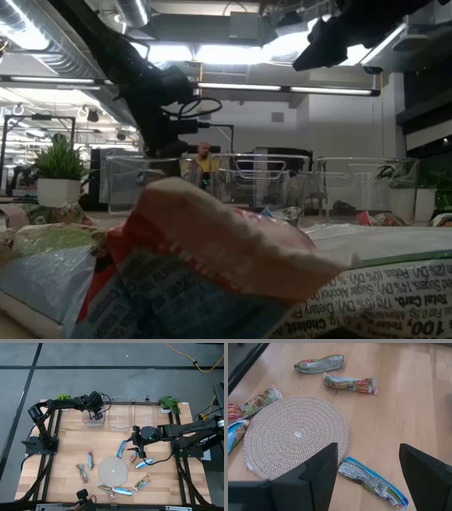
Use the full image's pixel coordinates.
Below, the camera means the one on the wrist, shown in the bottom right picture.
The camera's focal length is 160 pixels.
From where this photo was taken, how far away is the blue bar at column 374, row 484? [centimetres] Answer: Around 25.3 centimetres.
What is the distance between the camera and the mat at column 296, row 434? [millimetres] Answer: It's 314 millimetres away.
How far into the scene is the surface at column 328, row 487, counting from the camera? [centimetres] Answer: Its depth is about 8.5 centimetres.
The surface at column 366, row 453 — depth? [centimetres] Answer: It's 30.2 centimetres away.
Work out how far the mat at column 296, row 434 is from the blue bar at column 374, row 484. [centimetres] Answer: Just about 17.2 centimetres.
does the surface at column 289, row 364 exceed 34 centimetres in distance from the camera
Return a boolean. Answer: True
